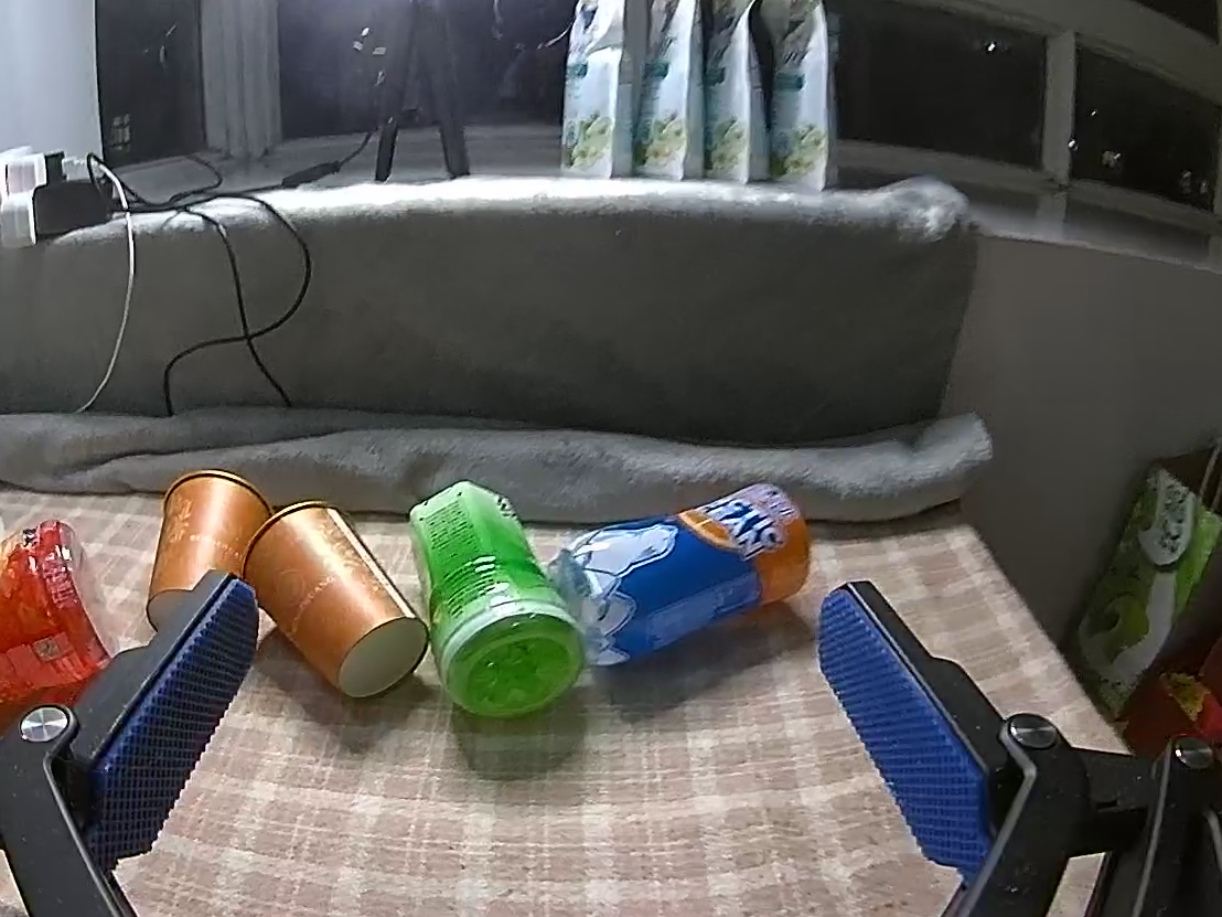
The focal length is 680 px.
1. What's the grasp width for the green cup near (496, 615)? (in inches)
2.3 in.
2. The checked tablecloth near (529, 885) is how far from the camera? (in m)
0.201 m.
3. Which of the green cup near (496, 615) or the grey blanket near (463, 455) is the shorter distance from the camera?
The green cup.
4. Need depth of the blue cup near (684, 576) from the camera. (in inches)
11.6 in.
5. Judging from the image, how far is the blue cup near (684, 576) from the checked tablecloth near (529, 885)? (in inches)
6.0 in.
